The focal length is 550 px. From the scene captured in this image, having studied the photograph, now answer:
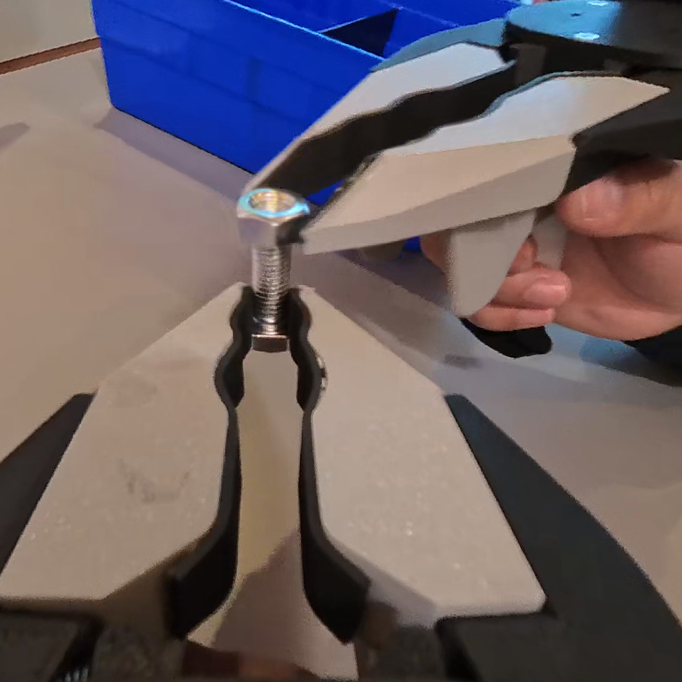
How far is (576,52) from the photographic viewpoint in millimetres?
174

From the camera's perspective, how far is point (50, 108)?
0.387 m

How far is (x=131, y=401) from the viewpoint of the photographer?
3.53 inches

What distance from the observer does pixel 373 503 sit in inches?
3.04

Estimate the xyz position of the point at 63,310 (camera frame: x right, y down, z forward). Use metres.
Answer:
(-0.137, -0.015, 0.252)

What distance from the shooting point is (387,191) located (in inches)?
4.99

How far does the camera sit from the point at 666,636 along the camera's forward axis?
66 mm

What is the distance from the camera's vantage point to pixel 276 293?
13.2cm

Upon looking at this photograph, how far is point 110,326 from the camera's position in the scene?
9.92 inches

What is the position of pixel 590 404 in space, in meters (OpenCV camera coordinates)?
(0.117, 0.031, 0.290)

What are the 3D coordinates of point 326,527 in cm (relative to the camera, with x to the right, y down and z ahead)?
(-0.3, 2.4, 7.3)

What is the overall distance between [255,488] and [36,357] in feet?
0.377

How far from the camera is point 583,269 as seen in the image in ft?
0.750
